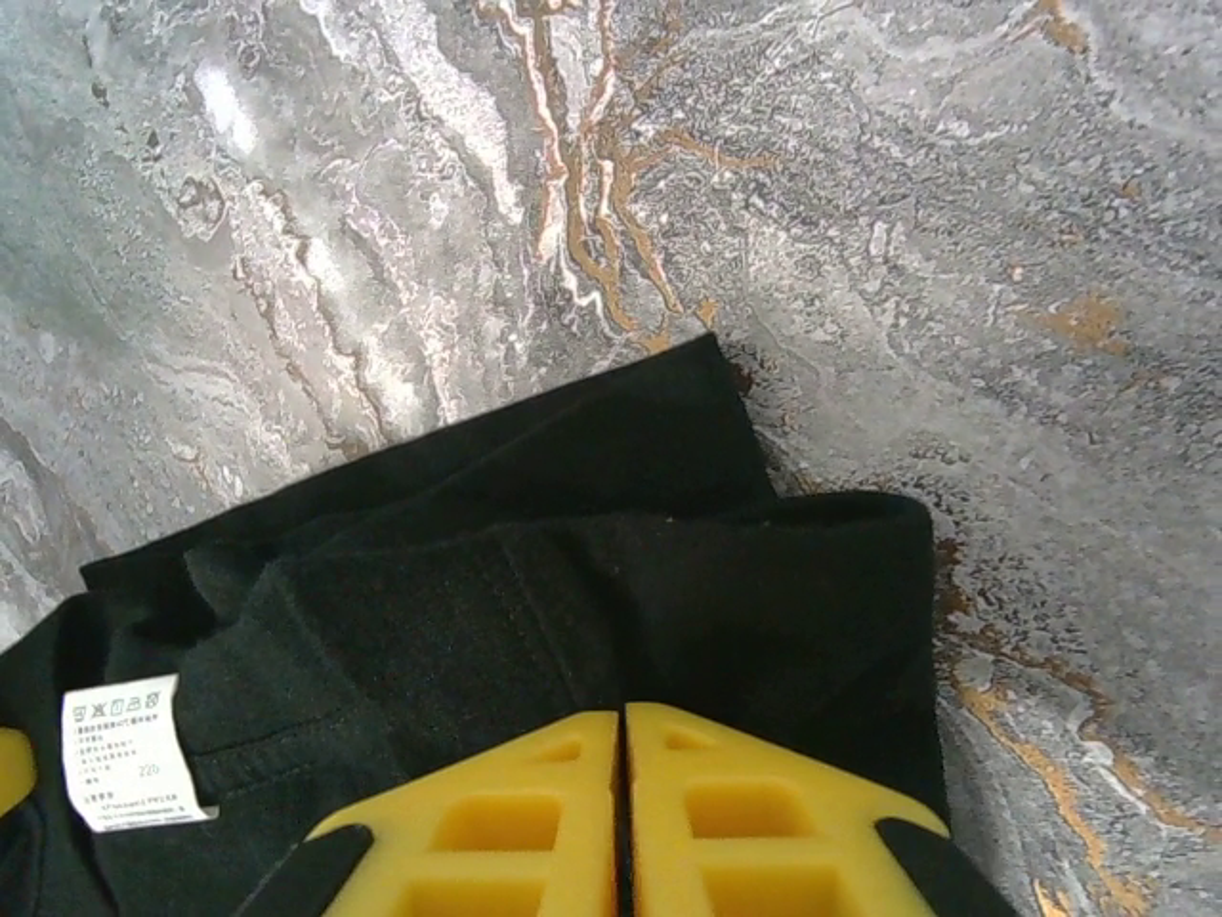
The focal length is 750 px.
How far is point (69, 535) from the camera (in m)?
0.24
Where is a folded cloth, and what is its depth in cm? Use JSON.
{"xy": [571, 554], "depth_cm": 10.8}
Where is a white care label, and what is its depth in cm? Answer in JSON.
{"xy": [130, 751], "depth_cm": 13.1}
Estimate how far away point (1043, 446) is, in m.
0.10
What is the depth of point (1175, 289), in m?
0.09
